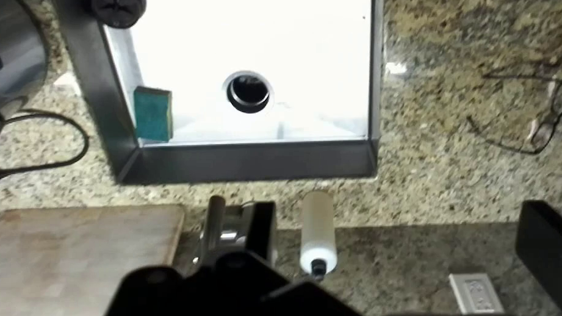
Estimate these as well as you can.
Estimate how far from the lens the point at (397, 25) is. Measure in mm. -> Around 726 mm
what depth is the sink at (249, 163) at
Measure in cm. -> Around 96.8 cm
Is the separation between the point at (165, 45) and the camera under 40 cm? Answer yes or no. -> No
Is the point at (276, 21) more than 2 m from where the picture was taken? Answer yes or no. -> No
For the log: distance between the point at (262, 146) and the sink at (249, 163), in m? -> Around 0.076 m
